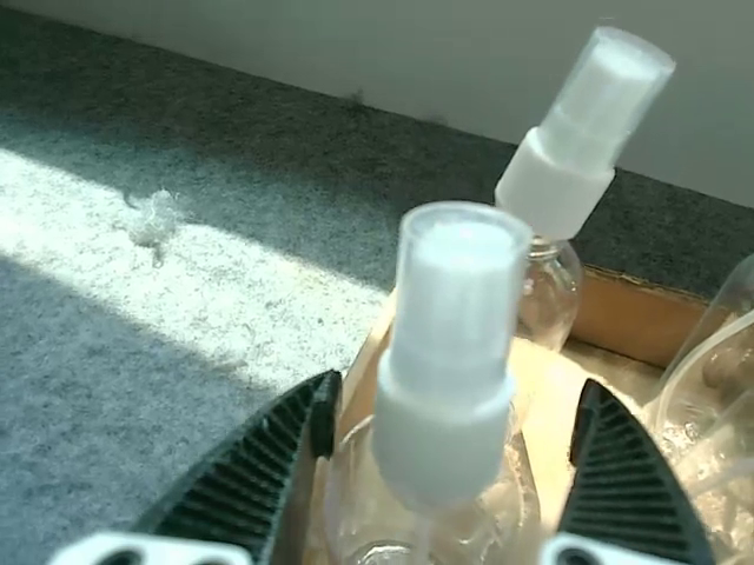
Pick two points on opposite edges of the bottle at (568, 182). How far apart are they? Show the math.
Physical size: about 2.2 cm
Endpoints: (511, 160), (601, 196)
Size in pixels = sqrt((601 - 511)^2 + (196 - 160)^2) = 97 px
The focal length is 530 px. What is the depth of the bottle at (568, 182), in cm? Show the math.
Depth = focal length * physical size / size in pixels = 530 * 2.2 / 97 = 12.0 cm
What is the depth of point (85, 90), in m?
0.372
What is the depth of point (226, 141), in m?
0.336
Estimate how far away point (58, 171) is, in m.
0.312
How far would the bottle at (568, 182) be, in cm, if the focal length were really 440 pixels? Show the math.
Depth = focal length * physical size / size in pixels = 440 * 2.2 / 97 = 10.0 cm
